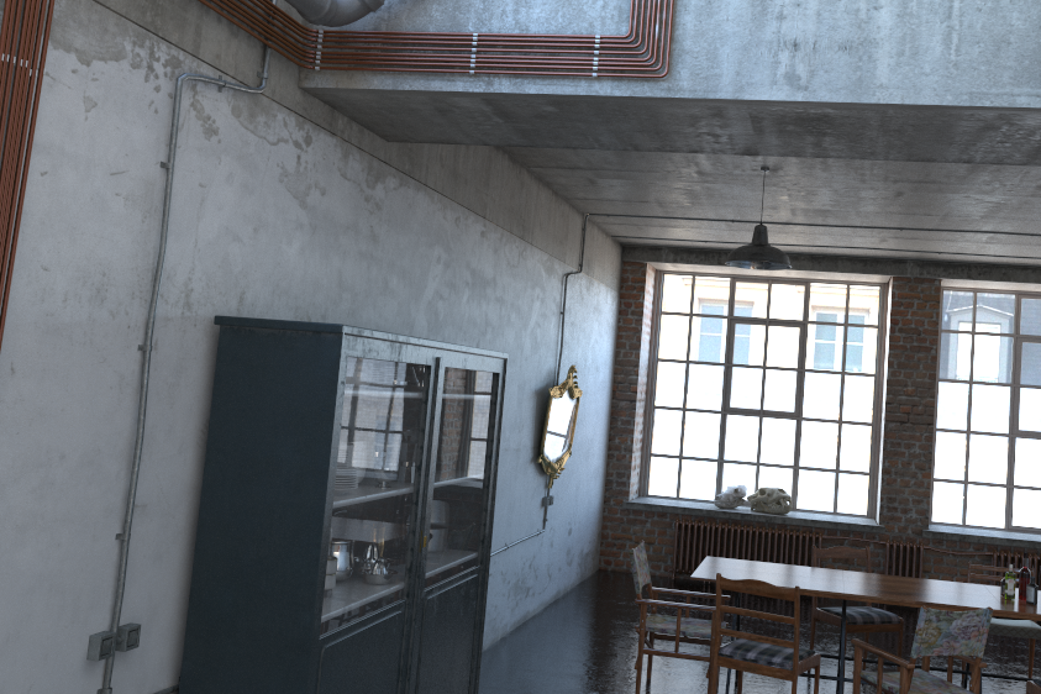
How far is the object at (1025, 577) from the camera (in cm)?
761.7
